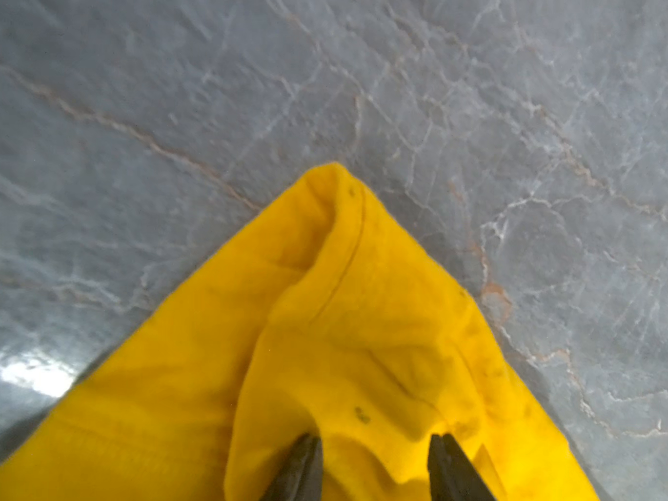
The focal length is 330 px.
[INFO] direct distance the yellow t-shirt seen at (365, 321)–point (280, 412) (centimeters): 3.0
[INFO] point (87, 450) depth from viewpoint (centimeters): 7.7
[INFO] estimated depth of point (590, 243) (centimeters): 10.7
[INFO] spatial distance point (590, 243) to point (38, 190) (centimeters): 15.2
